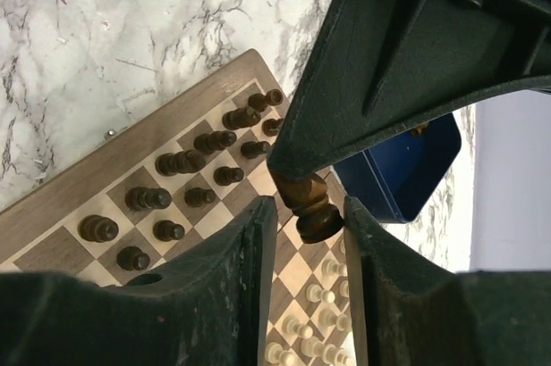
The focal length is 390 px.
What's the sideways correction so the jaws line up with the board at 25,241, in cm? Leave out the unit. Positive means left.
16.8
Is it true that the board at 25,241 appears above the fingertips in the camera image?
no
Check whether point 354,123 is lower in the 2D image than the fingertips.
no
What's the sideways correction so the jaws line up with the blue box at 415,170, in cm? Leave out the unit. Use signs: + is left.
-13.6
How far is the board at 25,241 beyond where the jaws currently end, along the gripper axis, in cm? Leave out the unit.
2.4
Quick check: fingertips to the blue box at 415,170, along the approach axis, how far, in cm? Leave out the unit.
25.0
